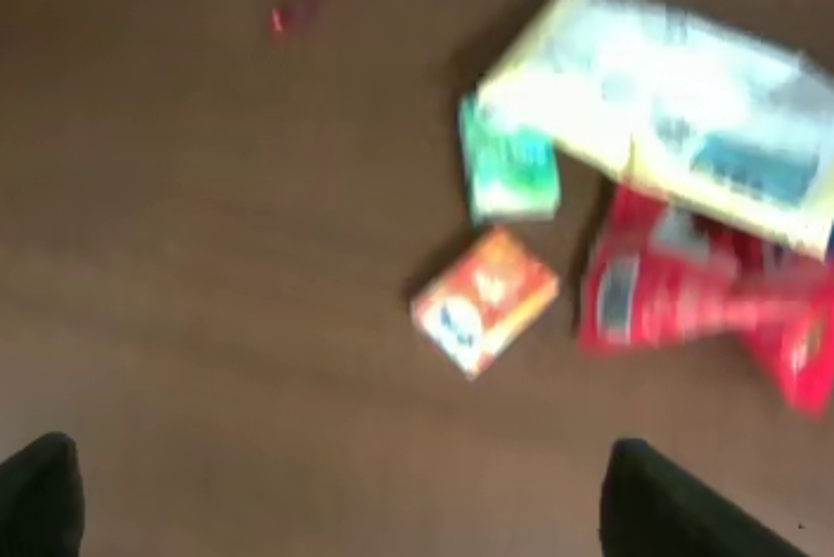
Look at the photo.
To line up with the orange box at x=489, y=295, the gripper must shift right.
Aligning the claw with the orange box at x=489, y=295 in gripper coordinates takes 9 centimetres to the right and 17 centimetres down.
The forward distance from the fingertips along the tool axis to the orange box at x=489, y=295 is 32 centimetres.
